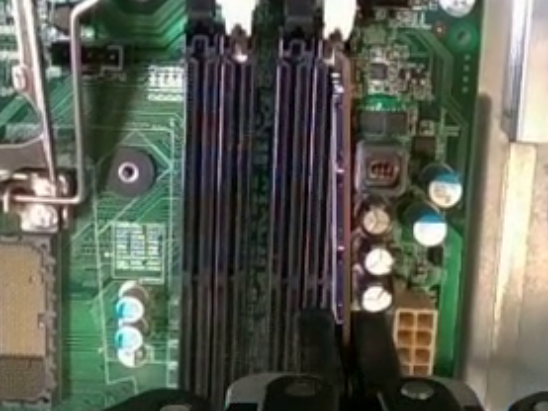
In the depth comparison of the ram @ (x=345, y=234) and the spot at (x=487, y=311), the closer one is the ram @ (x=345, y=234).
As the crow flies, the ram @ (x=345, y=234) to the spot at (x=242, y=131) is 3 cm.
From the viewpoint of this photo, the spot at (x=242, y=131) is 18 cm away.
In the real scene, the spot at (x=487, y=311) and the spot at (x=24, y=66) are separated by 13 cm, point to point.
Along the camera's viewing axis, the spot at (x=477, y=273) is 20 cm out.
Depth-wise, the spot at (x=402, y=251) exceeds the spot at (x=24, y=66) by 3 cm.
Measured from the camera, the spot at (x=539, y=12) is 18 cm away.
